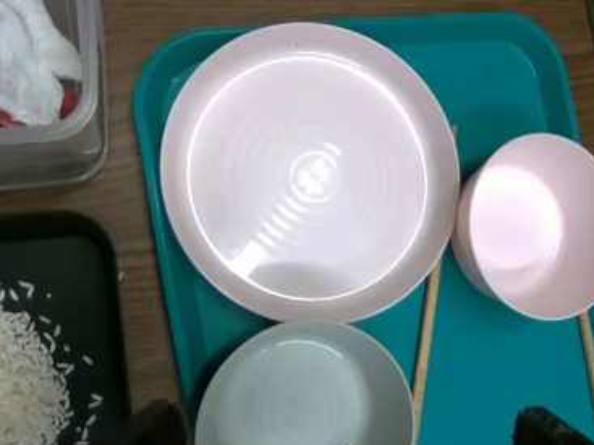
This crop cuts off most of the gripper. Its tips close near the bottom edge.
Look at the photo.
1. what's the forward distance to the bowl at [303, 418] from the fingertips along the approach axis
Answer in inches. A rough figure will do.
7 inches forward.
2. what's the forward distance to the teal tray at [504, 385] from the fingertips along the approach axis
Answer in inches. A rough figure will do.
9 inches forward.
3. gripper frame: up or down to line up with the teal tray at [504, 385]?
The gripper should go down.
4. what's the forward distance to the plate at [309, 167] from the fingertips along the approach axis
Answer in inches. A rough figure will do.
10 inches forward.
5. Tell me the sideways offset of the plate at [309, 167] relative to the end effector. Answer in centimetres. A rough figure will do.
3 centimetres left, roughly.
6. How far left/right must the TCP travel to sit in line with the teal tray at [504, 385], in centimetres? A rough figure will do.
About 11 centimetres right, I think.
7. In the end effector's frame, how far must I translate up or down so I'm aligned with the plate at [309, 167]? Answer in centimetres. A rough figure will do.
Shift 3 centimetres down.
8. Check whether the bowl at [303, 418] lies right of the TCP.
Nope.
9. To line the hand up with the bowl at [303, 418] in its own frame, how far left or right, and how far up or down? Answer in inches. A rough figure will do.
Move 1 inch left and 7 inches down.
